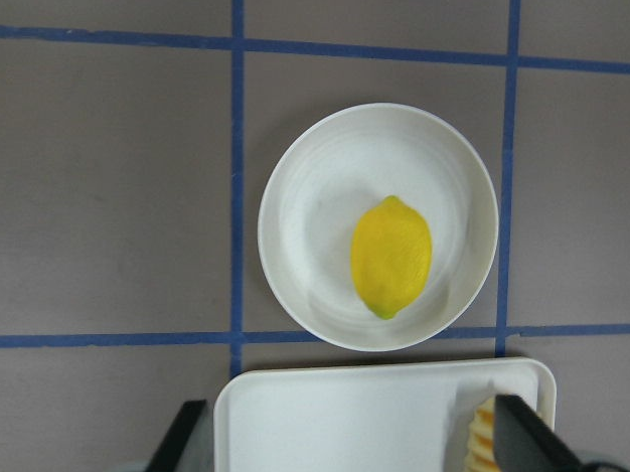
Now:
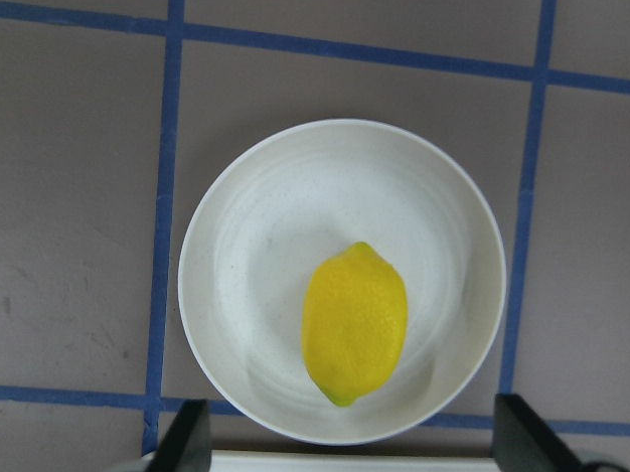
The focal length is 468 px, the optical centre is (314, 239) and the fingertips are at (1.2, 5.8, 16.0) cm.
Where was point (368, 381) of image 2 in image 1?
[407, 294]
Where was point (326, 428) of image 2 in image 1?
[373, 341]
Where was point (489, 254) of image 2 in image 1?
[485, 198]
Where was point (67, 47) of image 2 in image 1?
[156, 63]
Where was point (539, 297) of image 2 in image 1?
[522, 232]
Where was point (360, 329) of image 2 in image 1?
[400, 255]
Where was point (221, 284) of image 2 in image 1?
[286, 238]
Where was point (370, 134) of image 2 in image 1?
[391, 114]
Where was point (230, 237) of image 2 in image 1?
[290, 202]
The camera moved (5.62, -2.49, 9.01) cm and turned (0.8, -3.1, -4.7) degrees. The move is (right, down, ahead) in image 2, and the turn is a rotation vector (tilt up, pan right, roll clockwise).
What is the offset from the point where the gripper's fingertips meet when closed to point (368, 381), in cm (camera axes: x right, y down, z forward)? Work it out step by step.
Match in image 1: (407, 294)
Lens distortion: small
Without the rotation = (407, 294) rotated by (-0.8, 3.1, 4.7) degrees = (429, 310)
Shift in y = 310 − 381 = -71 px
Pixels from centre = 310 − 239 = 71 px
Depth = (focal length × move down − pixels from centre × move ahead) ÷ shift = (468 × (-2.49) − 71 × 9.01) ÷ (-71) = (-1165.32 − 639.71) ÷ (-71) = -1805.03 ÷ (-71) = 25.4 cm
Right of the camera = (x − centre x) × depth ÷ focal length = (368 − 314) × 25.4 ÷ 468 = 2.9 cm
Down from the camera = (y − centre y) × depth ÷ focal length = (381 − 239) × 25.4 ÷ 468 = 7.7 cm
Offset = (right, down, depth) − fingertips = (2.9, 7.7, 25.4) − (1.2, 5.8, 16.0) = (1.7, 1.9, 9.4) cm
Between the fingers? no
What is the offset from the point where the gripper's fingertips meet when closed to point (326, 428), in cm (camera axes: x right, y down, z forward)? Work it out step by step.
Match in image 1: (373, 341)
Lens distortion: small
Without the rotation = (373, 341) rotated by (-0.8, 3.1, 4.7) degrees = (390, 354)
Shift in y = 354 − 428 = -74 px
Pixels from centre = 354 − 239 = 115 px
Depth = (focal length × move down − pixels from centre × move ahead) ÷ shift = (468 × (-2.49) − 115 × 9.01) ÷ (-74) = (-1165.32 − 1036.15) ÷ (-74) = -2201.47 ÷ (-74) = 29.7 cm
Right of the camera = (x − centre x) × depth ÷ focal length = (326 − 314) × 29.7 ÷ 468 = 0.8 cm
Down from the camera = (y − centre y) × depth ÷ focal length = (428 − 239) × 29.7 ÷ 468 = 12.0 cm
Offset = (right, down, depth) − fingertips = (0.8, 12.0, 29.7) − (1.2, 5.8, 16.0) = (-0.4, 6.2, 13.7) cm
Between the fingers? no
